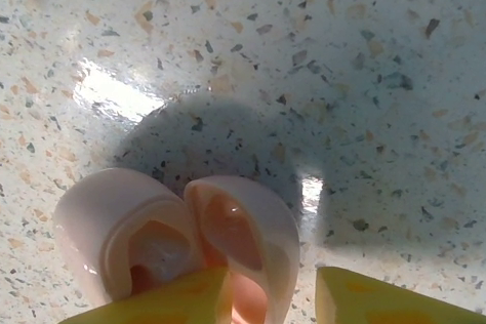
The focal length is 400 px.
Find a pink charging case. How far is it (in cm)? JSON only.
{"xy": [129, 236], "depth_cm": 7.8}
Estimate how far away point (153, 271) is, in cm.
8.3
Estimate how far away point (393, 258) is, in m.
0.101
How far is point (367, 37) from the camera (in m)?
0.079
